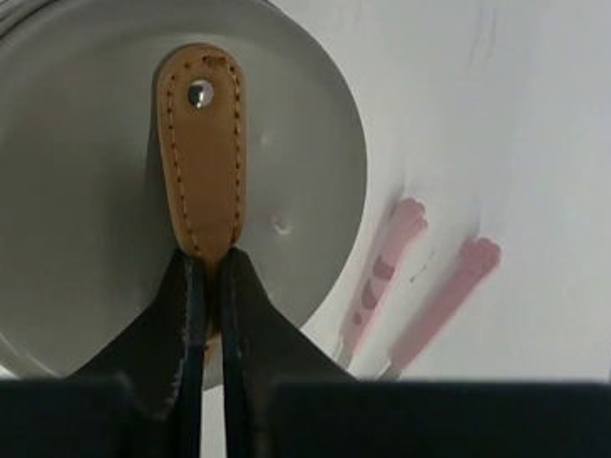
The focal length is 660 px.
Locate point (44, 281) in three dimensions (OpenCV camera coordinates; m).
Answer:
(-0.057, 0.012, 0.139)

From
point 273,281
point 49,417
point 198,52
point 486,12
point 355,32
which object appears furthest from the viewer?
point 486,12

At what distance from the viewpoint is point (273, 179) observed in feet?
0.485

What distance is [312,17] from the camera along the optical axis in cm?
33.7

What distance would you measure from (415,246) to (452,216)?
3.0cm

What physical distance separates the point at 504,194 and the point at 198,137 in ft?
1.094

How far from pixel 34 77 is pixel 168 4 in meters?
0.031

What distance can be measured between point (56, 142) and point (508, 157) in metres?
0.341

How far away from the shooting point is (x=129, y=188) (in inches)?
5.43

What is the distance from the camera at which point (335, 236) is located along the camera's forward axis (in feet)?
0.548

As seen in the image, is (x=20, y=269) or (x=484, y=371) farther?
(x=484, y=371)

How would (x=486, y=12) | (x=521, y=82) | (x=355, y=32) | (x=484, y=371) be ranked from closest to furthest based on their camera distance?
(x=355, y=32), (x=486, y=12), (x=521, y=82), (x=484, y=371)

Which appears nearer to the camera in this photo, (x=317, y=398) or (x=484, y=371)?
(x=317, y=398)

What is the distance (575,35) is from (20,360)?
0.380 meters

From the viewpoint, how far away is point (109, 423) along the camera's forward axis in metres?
0.036

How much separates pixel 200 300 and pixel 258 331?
0.70 inches

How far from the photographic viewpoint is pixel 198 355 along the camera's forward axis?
0.287ft

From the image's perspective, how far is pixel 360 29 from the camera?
35.0 centimetres

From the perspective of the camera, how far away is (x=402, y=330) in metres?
0.434

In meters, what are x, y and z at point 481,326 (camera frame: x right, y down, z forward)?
(0.115, 0.064, 0.460)

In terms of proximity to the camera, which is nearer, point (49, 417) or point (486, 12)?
point (49, 417)

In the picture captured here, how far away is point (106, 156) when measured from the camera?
13.4 centimetres

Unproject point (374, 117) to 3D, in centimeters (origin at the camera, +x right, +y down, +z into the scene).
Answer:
(3.8, -6.3, 37.3)
